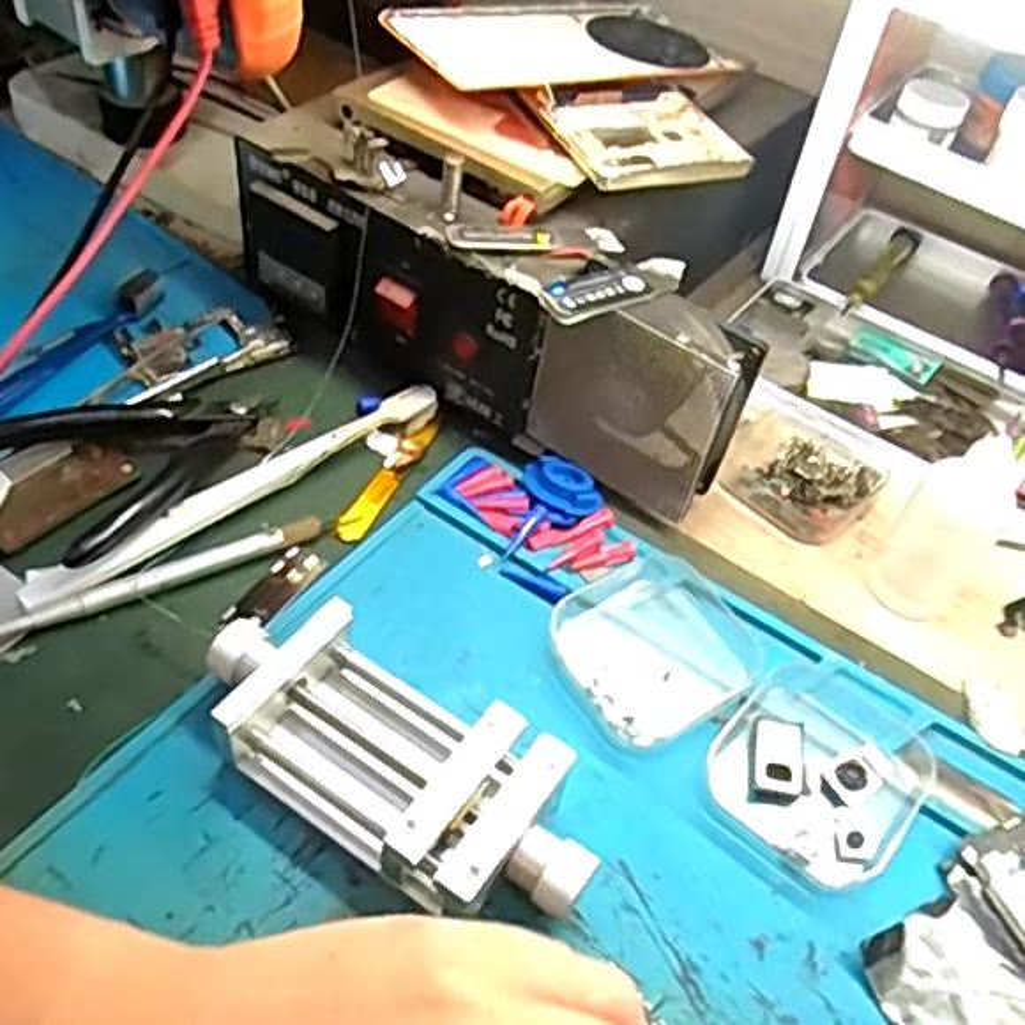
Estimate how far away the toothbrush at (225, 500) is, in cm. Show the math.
Edges: (19, 599), (436, 399)
Physical size across the line of sight ~ 18.6 cm
Size in pixels = sqrt((436 - 19)**2 + (599 - 399)**2) = 462 px
Focal length ~ 990 px
Distance = focal length * physical size / size in pixels = 990 * 18.6 / 462 = 39.9 cm
